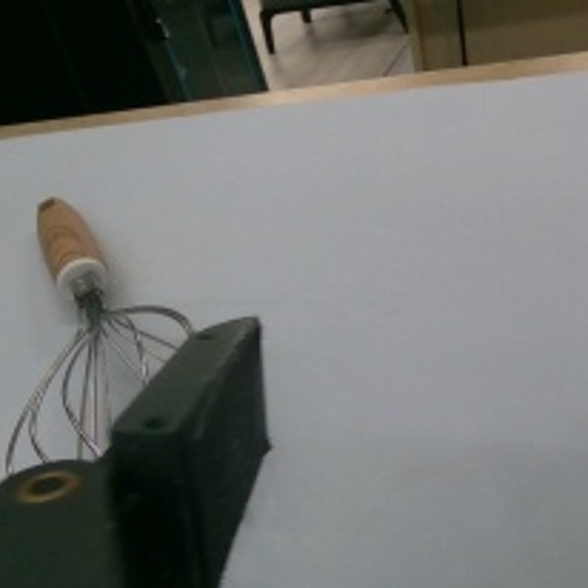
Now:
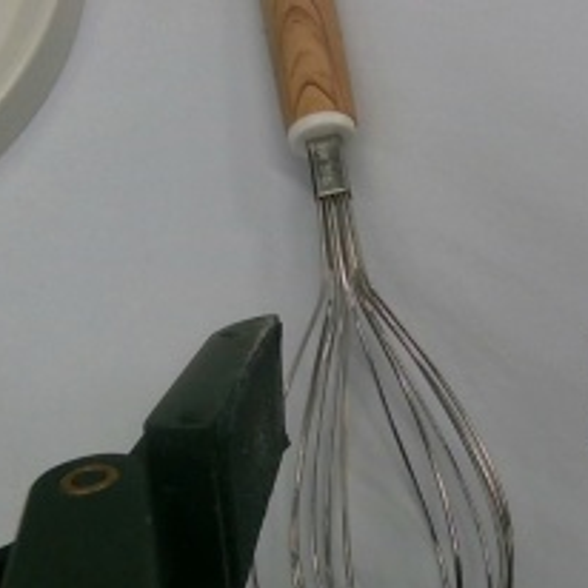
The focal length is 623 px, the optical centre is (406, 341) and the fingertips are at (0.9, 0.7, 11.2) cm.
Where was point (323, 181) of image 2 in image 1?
[81, 292]
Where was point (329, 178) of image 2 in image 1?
[85, 289]
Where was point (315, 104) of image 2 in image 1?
[70, 259]
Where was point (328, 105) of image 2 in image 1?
[79, 257]
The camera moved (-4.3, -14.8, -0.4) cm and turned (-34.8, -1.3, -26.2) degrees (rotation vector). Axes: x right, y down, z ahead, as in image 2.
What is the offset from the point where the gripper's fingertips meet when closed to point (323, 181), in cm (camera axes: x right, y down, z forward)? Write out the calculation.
In image 1: (81, 292)
Lens distortion: small
With the camera's turn undone = (81, 292) rotated by (34.8, 1.3, 26.2) degrees = (160, -368)
Shift in y = -368 - 181 = -549 px
Pixels from centre = -368 - 341 = -709 px
Depth = (focal length * move down - pixels from centre * move ahead) / shift = (623 * (-14.8) - (-709) * (-0.4)) / (-549) = (-9220.4 - 283.6) / (-549) = -9504 / (-549) = 17.3 cm
Right of the camera = (x - centre x) * depth / focal length = (323 - 406) * 17.3 / 623 = -2.3 cm
Down from the camera = (y - centre y) * depth / focal length = (181 - 341) * 17.3 / 623 = -4.4 cm
From the fingertips = (right, down, depth) - fingertips = (-2.3, -4.4, 17.3) - (0.9, 0.7, 11.2) = (-3.2, -5.1, 6.1) cm
Between the fingers? no
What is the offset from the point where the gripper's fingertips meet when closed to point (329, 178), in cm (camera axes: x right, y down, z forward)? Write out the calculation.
In image 1: (85, 289)
Lens distortion: small
With the camera's turn undone = (85, 289) rotated by (34.8, 1.3, 26.2) degrees = (166, -371)
Shift in y = -371 - 178 = -549 px
Pixels from centre = -371 - 341 = -712 px
Depth = (focal length * move down - pixels from centre * move ahead) / shift = (623 * (-14.8) - (-712) * (-0.4)) / (-549) = (-9220.4 - 284.8) / (-549) = -9505.2 / (-549) = 17.3 cm
Right of the camera = (x - centre x) * depth / focal length = (329 - 406) * 17.3 / 623 = -2.1 cm
Down from the camera = (y - centre y) * depth / focal length = (178 - 341) * 17.3 / 623 = -4.5 cm
From the fingertips = (right, down, depth) - fingertips = (-2.1, -4.5, 17.3) - (0.9, 0.7, 11.2) = (-3.0, -5.2, 6.1) cm
Between the fingers? no
